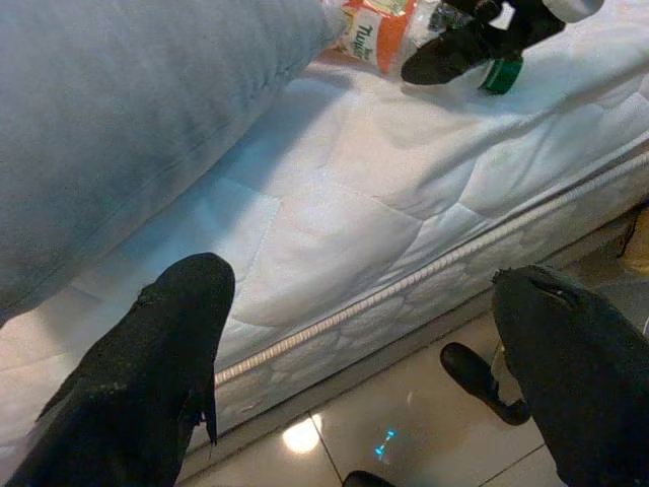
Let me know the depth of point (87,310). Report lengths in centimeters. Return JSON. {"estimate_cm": 27}
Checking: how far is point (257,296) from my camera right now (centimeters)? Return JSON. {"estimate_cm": 28}
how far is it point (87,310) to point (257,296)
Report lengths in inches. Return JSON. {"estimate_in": 4}
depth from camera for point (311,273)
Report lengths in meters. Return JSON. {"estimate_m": 0.29}
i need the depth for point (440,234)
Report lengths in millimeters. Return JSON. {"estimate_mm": 336}
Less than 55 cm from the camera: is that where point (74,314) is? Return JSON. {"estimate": true}
